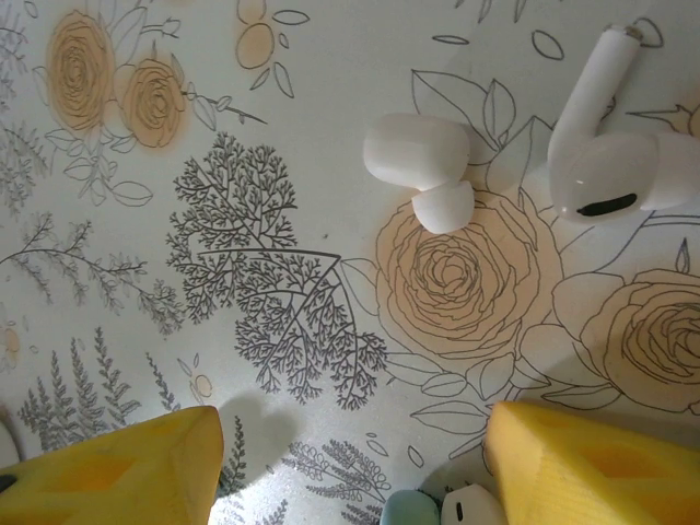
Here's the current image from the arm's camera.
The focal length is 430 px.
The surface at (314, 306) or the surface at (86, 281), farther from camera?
surface at (86, 281)
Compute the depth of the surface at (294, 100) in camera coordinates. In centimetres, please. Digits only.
10.7
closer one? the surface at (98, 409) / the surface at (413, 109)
surface at (413, 109)
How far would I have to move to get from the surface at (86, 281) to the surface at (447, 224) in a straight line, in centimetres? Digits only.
14.3
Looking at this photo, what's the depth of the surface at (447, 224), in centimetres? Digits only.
8.7
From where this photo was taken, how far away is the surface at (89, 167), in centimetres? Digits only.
15.2
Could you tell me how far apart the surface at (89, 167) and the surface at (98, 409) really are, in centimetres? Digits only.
9.5
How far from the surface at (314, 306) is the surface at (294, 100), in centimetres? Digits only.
5.3
